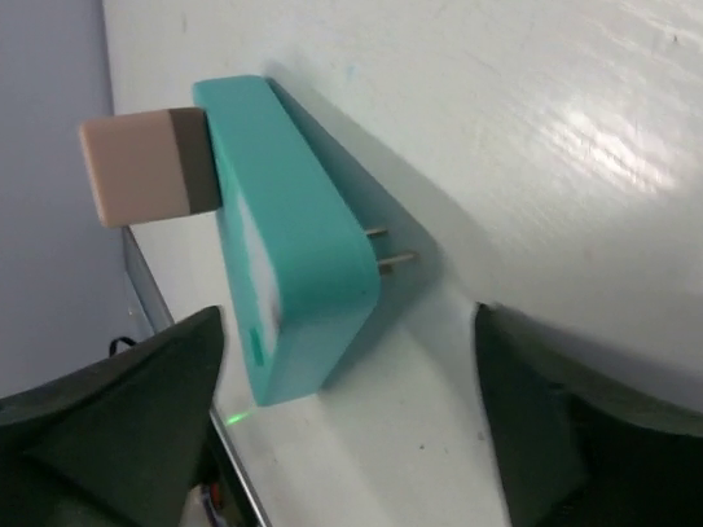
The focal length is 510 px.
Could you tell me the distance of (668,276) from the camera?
0.10 meters

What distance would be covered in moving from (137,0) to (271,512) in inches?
15.56

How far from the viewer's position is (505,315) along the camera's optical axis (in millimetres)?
139

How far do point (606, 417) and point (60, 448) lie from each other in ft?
0.25

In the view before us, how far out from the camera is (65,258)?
2.050ft

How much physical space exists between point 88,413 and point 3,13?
0.51 m

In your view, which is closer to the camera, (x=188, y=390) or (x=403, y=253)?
(x=188, y=390)

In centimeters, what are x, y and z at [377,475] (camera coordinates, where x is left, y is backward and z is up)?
(-1.2, -22.7, -9.5)

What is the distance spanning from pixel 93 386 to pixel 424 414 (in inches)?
4.86

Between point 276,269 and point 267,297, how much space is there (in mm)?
17

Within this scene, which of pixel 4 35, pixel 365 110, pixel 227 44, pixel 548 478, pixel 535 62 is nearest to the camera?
pixel 548 478

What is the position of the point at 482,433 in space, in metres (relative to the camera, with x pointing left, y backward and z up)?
(-0.041, -0.160, -0.054)

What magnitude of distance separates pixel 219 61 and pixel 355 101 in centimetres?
12.8

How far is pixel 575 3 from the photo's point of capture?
102mm

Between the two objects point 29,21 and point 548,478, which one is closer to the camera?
point 548,478

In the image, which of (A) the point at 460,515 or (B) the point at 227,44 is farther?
(B) the point at 227,44

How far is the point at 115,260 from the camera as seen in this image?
0.67m

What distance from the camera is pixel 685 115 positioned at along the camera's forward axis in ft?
0.29

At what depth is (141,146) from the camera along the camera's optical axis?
18.8 cm

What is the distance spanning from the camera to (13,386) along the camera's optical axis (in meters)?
0.70

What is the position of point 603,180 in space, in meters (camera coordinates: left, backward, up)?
(-0.054, -0.106, 0.018)

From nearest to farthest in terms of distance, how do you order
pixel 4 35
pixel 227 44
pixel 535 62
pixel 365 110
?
pixel 535 62, pixel 365 110, pixel 227 44, pixel 4 35

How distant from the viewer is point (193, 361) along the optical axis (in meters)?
0.12
